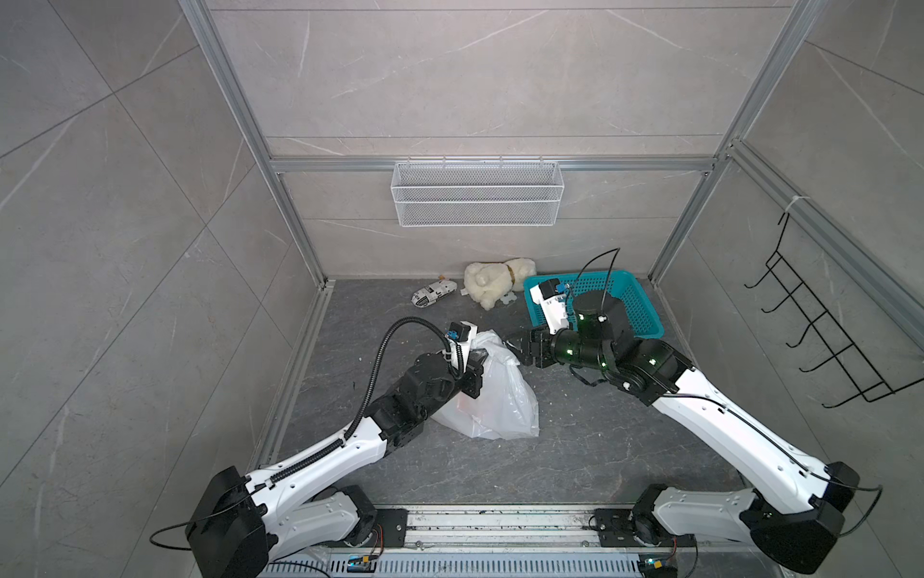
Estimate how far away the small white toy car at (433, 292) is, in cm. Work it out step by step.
Real size ~ 16.5 cm
Edges: (411, 303), (455, 281)
Size in pixels = sqrt((455 - 411)**2 + (303 - 281)**2) = 49 px
Focal length ~ 350 px
Depth = focal length * real size / size in pixels = 350 * 16.5 / 49 = 117.9 cm
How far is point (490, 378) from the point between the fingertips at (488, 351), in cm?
6.5
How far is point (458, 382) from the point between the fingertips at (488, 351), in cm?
12.3
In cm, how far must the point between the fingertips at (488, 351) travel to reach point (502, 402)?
13.7
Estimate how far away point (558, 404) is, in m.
0.936
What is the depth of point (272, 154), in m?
0.932
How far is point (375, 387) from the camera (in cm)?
54.6
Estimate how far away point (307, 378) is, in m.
0.993
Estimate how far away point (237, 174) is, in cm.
83.5
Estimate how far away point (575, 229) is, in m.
1.119
